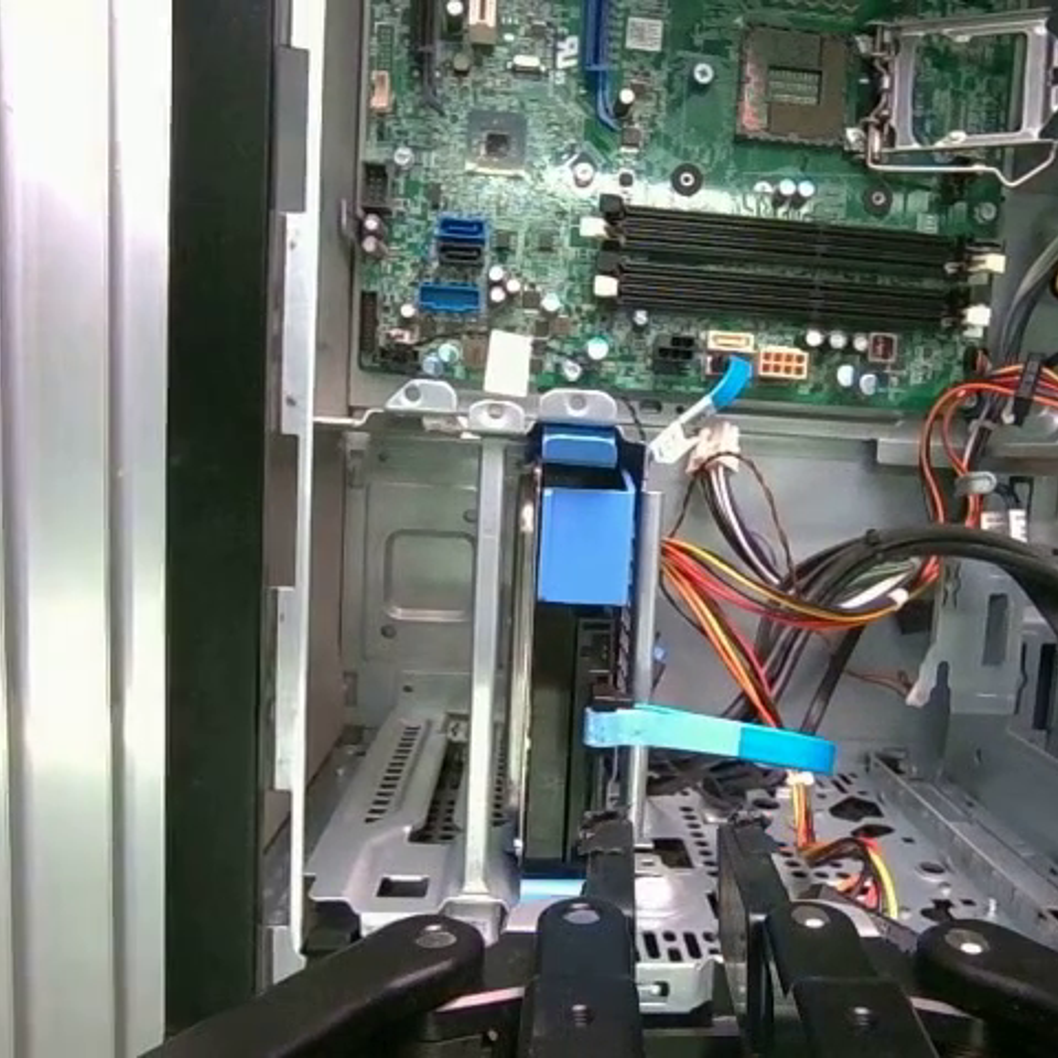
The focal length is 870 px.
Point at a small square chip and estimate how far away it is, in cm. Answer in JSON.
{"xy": [796, 71], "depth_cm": 32.9}
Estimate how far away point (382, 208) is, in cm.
31.5
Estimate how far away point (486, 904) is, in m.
0.206
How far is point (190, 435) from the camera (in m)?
0.172
